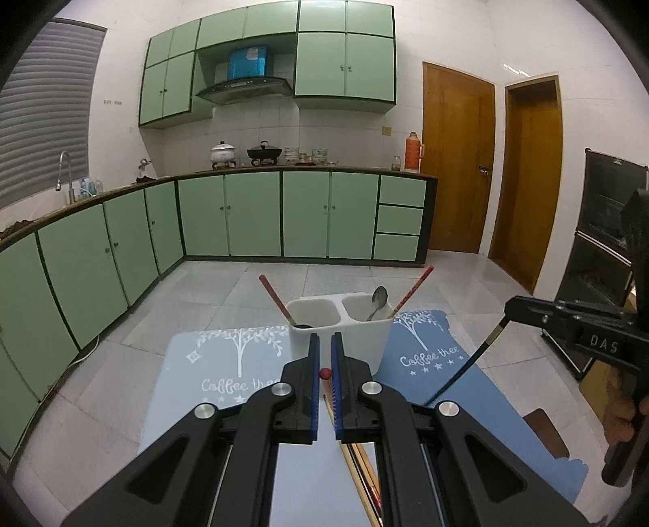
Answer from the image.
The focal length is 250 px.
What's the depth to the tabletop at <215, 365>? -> Around 1.2ft.
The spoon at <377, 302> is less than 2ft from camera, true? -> Yes
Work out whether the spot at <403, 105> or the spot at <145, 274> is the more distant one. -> The spot at <403, 105> is more distant.
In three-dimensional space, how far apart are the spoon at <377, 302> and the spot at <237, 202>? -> 5.7ft or so.
